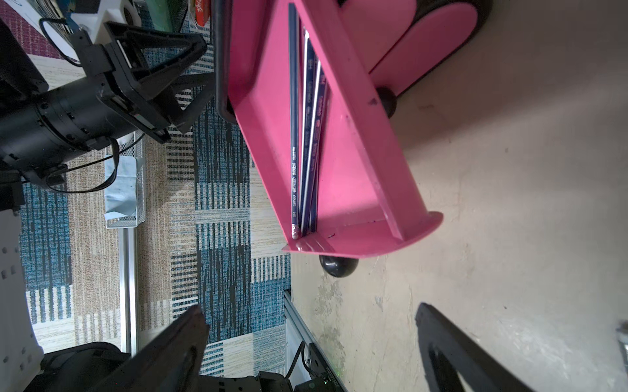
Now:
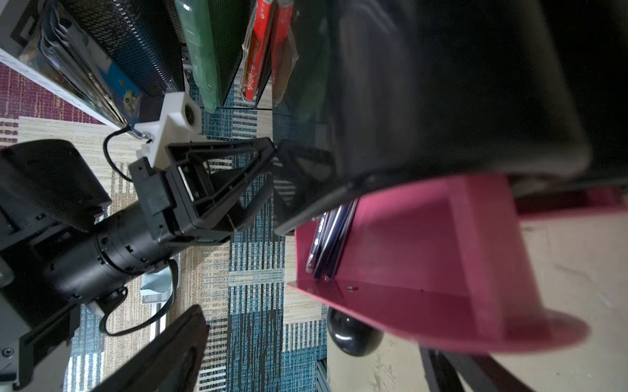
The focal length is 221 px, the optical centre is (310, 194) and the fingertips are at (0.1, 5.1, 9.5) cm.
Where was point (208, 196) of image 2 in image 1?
[144, 68]
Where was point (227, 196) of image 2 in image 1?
[162, 71]
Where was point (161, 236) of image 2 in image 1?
[102, 93]
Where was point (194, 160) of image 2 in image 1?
[132, 41]
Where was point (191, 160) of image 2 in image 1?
[129, 38]
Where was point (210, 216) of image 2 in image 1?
[147, 84]
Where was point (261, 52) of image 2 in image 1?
out of view
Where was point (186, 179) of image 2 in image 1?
[125, 51]
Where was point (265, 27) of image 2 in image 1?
out of view
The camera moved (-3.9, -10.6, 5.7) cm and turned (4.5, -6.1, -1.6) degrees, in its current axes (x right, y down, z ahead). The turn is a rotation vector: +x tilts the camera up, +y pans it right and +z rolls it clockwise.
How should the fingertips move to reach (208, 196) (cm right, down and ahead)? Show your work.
In image 1: (144, 68)
Lens distortion: small, but non-square pixels can throw off triangulation
Estimated depth ≈ 16.6 cm
Right of the camera = (x - centre x) × depth / focal length = (208 - 310) × 16.6 / 221 = -7.7 cm
Down from the camera = (y - centre y) × depth / focal length = (196 - 194) × 16.6 / 221 = 0.2 cm
Offset = (right, down, depth) - fingertips = (-7.7, 0.2, 16.6) - (0.1, 5.1, 9.5) = (-7.8, -4.9, 7.1) cm
If I closed now, would that point be between the fingertips? no
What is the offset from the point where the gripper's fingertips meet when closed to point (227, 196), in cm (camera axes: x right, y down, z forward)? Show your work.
In image 1: (162, 71)
Lens distortion: small, but non-square pixels can throw off triangulation
Estimated depth ≈ 16.9 cm
Right of the camera = (x - centre x) × depth / focal length = (227 - 310) × 16.9 / 221 = -6.3 cm
Down from the camera = (y - centre y) × depth / focal length = (196 - 194) × 16.9 / 221 = 0.2 cm
Offset = (right, down, depth) - fingertips = (-6.3, 0.2, 16.9) - (0.1, 5.1, 9.5) = (-6.4, -4.9, 7.4) cm
If I closed now, would that point be between the fingertips? no
